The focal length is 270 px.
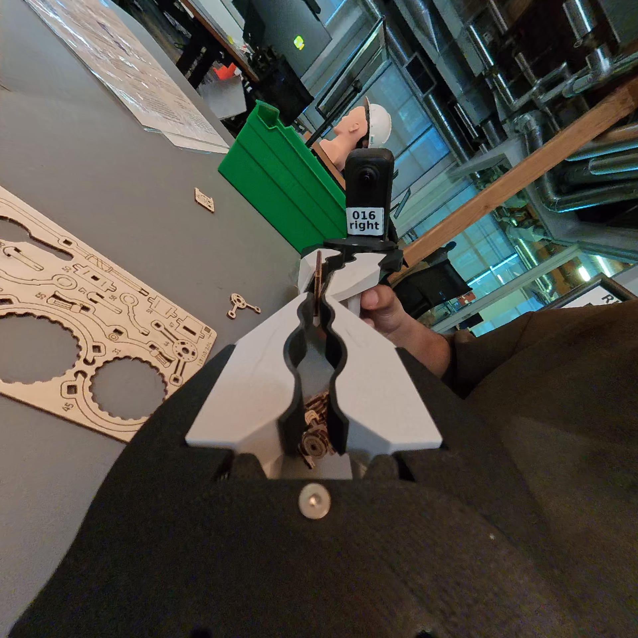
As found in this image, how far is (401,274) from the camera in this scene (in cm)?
271.4

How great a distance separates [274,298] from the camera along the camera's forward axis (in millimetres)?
301

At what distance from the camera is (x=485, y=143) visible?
14.812 feet

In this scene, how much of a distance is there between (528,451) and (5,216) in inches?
16.01

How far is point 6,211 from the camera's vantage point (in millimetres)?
133

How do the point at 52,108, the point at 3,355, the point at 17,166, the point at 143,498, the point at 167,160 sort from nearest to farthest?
1. the point at 143,498
2. the point at 3,355
3. the point at 17,166
4. the point at 52,108
5. the point at 167,160

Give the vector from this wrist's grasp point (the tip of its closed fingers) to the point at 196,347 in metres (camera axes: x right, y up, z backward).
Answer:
(-0.081, -0.033, -0.024)

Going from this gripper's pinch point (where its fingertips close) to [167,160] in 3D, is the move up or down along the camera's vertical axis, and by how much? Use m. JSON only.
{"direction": "up", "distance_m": 0.157}

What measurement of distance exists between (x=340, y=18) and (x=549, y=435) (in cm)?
736.0

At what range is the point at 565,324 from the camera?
338 millimetres

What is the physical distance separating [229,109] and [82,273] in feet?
10.264

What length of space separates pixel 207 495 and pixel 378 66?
4.855 ft

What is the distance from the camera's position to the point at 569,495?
0.676 feet

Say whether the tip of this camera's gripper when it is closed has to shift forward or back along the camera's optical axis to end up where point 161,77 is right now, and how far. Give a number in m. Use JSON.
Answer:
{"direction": "forward", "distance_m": 0.262}

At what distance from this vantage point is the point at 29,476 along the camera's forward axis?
9.3 centimetres

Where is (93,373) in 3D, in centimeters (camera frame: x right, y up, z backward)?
(-10.4, -2.5, -12.3)

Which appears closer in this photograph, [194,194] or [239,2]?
[194,194]

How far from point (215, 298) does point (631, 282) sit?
3396 millimetres

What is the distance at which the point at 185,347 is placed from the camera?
170 mm

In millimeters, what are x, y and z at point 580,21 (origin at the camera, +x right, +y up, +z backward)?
(1816, 2068, -1862)

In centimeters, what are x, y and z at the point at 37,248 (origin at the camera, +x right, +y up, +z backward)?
(-14.2, 3.6, -13.5)

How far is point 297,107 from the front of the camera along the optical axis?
2.721 metres

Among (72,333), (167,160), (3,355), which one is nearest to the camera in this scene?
(3,355)

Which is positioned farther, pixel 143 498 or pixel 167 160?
pixel 167 160

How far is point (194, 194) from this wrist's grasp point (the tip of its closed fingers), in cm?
22.8

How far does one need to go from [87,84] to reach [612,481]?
0.558m

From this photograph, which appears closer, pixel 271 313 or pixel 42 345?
pixel 42 345
